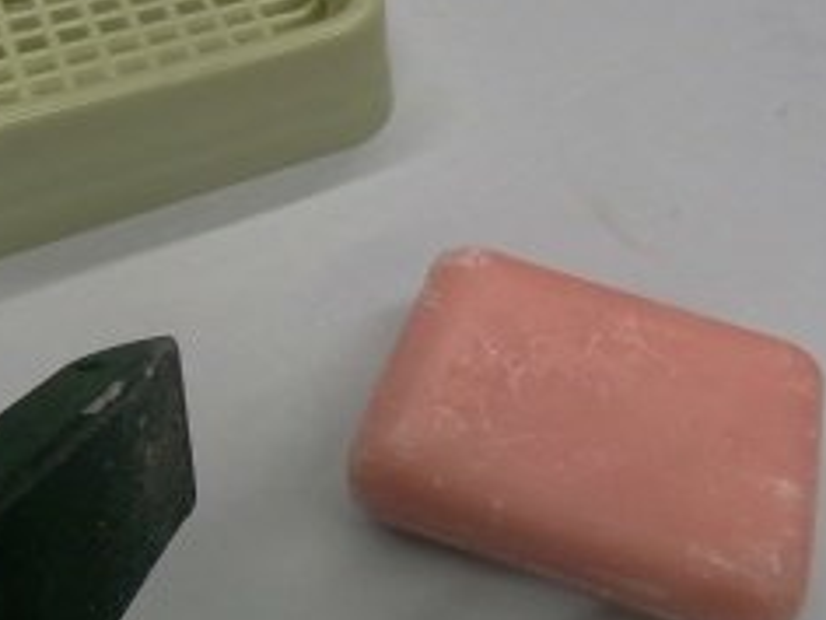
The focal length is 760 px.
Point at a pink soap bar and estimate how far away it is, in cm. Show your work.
Position in the image: (586, 443)
Endpoints: (390, 364), (813, 512)
Size in pixels = √((813 − 390)² + (512 − 364)²) = 448 px
True size ≈ 7.4 cm
Depth = focal length × true size / size in pixels = 760 × 7.4 / 448 = 12.6 cm
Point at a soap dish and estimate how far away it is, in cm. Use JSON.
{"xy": [75, 61], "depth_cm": 18.7}
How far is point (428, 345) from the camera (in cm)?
13.2
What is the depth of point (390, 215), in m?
0.18
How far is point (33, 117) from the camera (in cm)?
15.1
